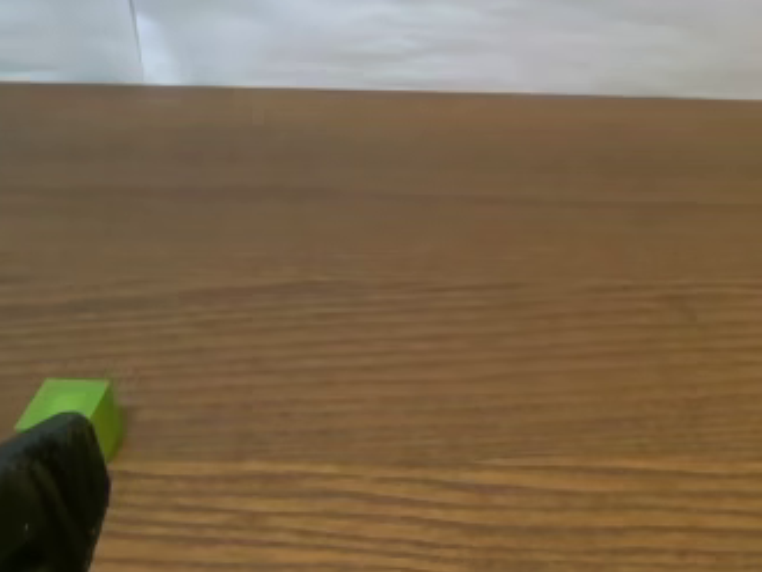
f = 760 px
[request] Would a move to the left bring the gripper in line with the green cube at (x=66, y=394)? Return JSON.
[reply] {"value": true}
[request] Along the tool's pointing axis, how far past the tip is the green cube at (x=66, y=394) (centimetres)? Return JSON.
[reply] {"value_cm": 15.9}
